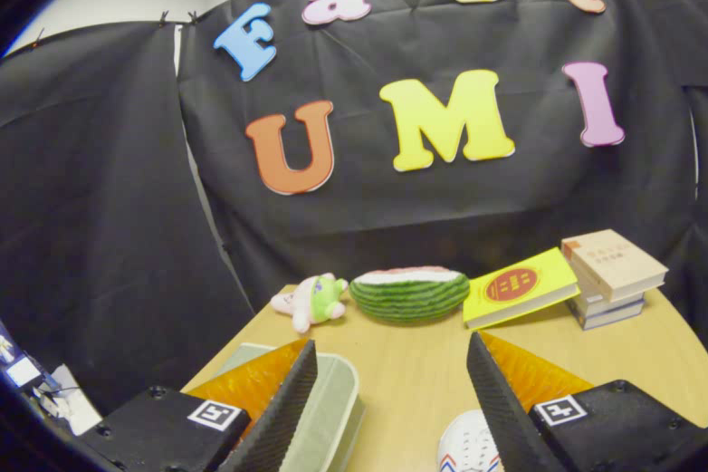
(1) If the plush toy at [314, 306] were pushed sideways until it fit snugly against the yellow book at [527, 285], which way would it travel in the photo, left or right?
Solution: Right
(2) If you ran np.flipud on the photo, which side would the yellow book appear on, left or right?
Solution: Right
